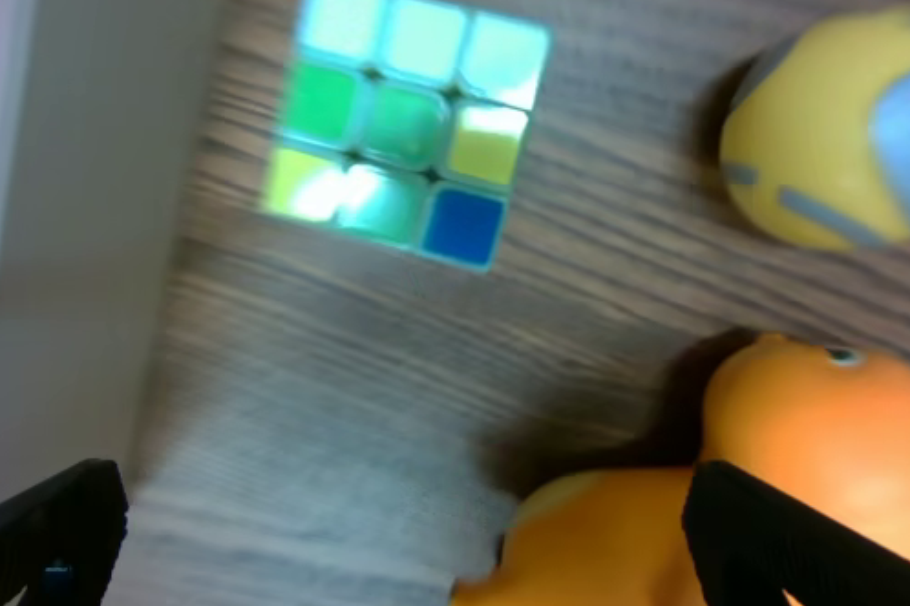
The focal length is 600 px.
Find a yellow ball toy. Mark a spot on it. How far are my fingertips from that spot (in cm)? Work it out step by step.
Where the fingertips would meet: at (393, 494), depth ≈ 9.5 cm
Yellow ball toy: at (852, 139), depth ≈ 12.7 cm
Ahead = object depth - fingertip depth = 12.7 - 9.5 = 3.2 cm
Right of the fingertips ≈ 9.9 cm
Down from the fingertips ≈ -6.5 cm
Straight-line distance = sqrt(ahead^2 + right^2 + down^2) = sqrt(3.2^2 + 9.9^2 + (-6.5)^2) = 12.3 cm
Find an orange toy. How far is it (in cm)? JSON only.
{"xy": [832, 422], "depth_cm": 14.0}
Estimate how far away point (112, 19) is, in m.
0.132
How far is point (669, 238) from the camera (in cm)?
18.5
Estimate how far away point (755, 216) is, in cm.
15.4
